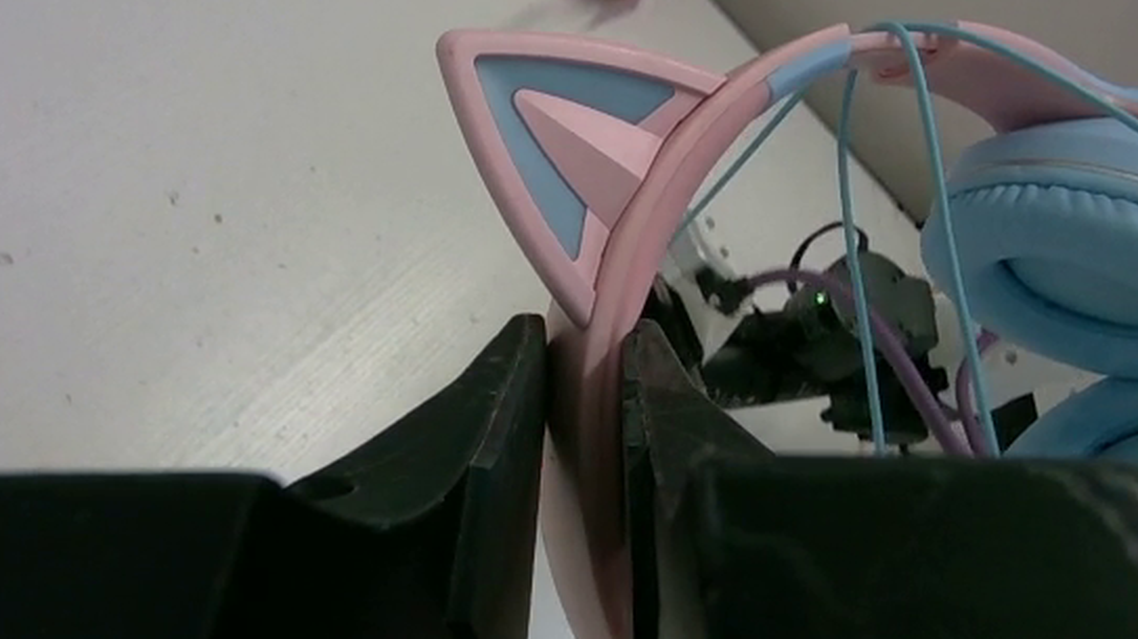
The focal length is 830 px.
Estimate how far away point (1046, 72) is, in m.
0.180
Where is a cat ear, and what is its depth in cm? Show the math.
Location: (569, 118)
Edge pixels: (447, 86), (634, 191)
Size in pixels = √((634 - 447)² + (191 - 86)²) = 214 px
Physical size ≈ 3.6 cm
Depth = focal length × physical size / size in pixels = 830 × 3.6 / 214 = 14.0 cm
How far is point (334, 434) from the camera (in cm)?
48.2
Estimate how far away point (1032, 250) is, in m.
0.204
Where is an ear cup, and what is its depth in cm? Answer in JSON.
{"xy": [1103, 254], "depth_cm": 19.4}
